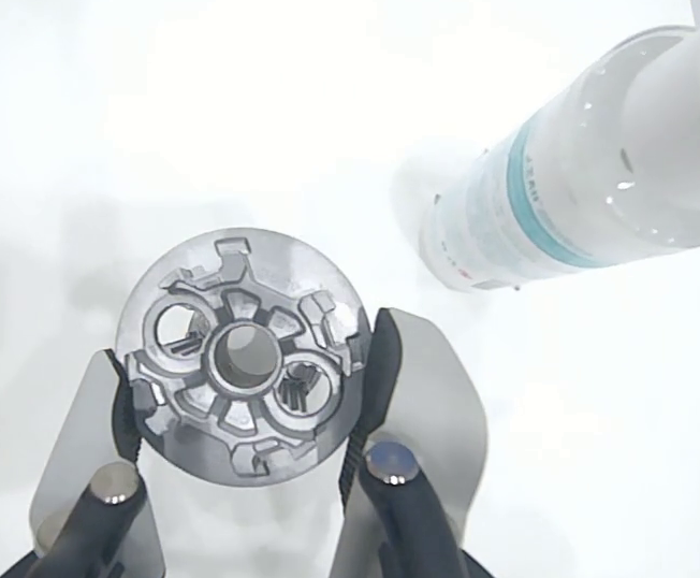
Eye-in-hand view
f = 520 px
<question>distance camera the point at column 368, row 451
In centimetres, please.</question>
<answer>around 8.5cm</answer>
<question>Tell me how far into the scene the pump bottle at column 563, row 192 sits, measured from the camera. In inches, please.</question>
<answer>around 4.3in</answer>
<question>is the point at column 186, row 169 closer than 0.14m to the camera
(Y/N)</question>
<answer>N</answer>
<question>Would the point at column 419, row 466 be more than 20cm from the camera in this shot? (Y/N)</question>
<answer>N</answer>
